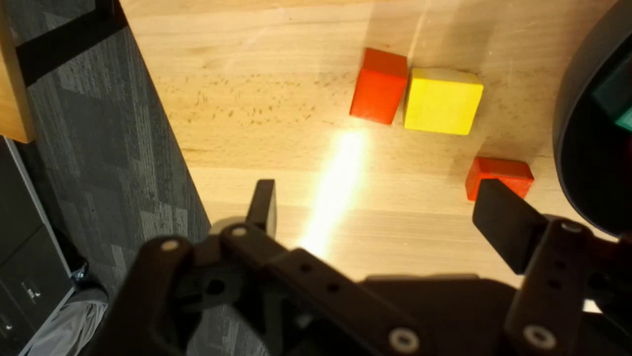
depth to the yellow block at (446, 89) - 20.5 centimeters.
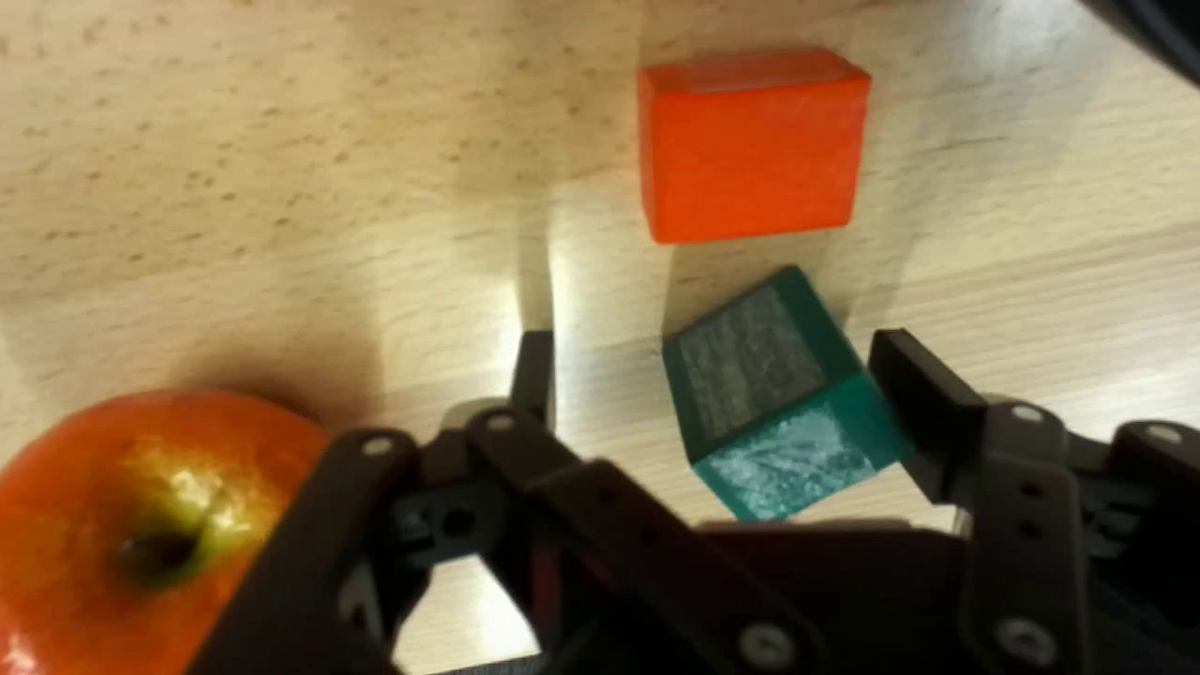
depth to the orange block at (752, 118) - 11.4 centimeters.
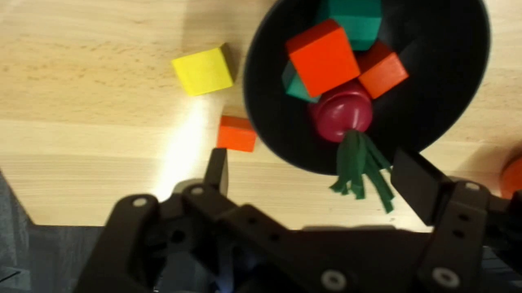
depth to the yellow block at (202, 67) - 23.1 centimeters.
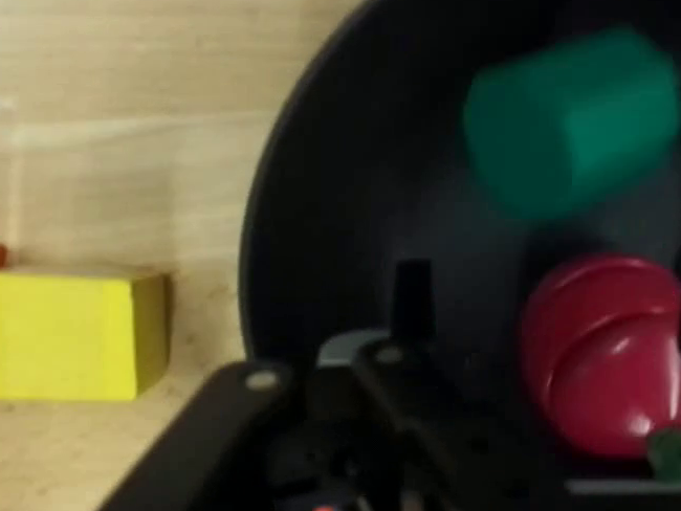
depth to the green block at (570, 118) - 18.2 centimeters.
